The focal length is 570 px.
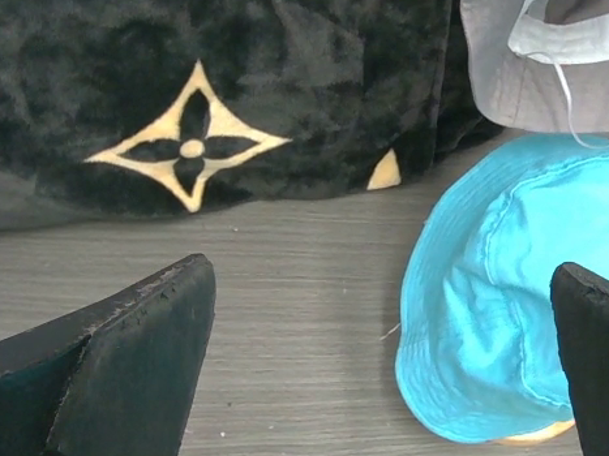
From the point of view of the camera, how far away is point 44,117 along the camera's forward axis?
1.405ft

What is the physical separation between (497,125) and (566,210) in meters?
0.331

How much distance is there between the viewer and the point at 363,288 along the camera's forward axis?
520 mm

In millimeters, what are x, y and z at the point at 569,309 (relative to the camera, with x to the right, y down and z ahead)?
(63, 19, 126)

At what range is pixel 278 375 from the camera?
0.478m

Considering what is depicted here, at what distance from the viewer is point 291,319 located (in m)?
0.504

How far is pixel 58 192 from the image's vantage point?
1.565ft

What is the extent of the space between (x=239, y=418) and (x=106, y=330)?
0.384 m

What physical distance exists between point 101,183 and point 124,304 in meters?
0.398

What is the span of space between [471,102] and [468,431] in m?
0.309

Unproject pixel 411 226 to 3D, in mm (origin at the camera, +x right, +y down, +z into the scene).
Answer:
(108, -2, 556)

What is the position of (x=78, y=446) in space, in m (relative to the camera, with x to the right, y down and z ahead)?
(-0.033, 0.033, 0.092)

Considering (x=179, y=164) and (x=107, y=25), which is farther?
(x=179, y=164)

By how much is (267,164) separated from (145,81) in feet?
0.435

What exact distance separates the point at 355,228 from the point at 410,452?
0.212m

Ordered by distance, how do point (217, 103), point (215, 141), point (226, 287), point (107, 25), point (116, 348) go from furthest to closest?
point (226, 287) > point (215, 141) > point (217, 103) > point (107, 25) > point (116, 348)

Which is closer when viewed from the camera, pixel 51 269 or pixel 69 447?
pixel 69 447

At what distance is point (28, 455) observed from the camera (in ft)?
0.263

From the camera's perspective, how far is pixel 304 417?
45.9cm

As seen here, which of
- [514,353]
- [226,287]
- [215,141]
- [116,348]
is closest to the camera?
[116,348]

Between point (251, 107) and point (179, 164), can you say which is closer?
point (251, 107)

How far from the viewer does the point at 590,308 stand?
11.2 cm

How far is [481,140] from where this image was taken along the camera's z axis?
0.606 m
